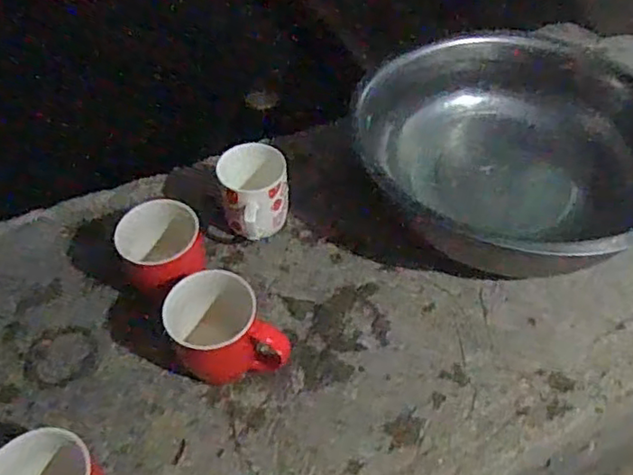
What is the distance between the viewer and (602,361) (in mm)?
586

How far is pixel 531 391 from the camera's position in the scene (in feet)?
1.877

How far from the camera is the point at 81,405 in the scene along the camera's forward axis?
585mm

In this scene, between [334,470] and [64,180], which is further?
[64,180]

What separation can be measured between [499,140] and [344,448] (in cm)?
41.0

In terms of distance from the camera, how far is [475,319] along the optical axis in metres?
0.621

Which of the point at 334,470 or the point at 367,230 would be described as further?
the point at 367,230

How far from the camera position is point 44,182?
741mm

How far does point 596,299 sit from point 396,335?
0.213 meters

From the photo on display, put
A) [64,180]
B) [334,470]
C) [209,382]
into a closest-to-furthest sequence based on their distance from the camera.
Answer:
[334,470], [209,382], [64,180]

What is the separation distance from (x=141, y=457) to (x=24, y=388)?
0.143 metres

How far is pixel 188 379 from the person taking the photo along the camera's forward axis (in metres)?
0.590

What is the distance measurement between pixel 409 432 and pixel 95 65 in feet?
1.746

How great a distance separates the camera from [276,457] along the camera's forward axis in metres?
0.545

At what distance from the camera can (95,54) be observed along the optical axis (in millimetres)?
710

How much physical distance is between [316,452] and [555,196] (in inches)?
15.26

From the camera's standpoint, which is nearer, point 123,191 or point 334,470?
point 334,470

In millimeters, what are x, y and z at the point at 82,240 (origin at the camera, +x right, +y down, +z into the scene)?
(-268, 3, 711)

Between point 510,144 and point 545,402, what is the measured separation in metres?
0.312

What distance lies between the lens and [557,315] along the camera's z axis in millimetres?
621

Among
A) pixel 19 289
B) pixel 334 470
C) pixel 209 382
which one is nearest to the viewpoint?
pixel 334 470

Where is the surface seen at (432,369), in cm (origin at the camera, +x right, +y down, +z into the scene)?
(11.1, 12.6, 58.9)

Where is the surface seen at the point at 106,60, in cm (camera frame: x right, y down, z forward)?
(-24.8, -20.9, 72.5)
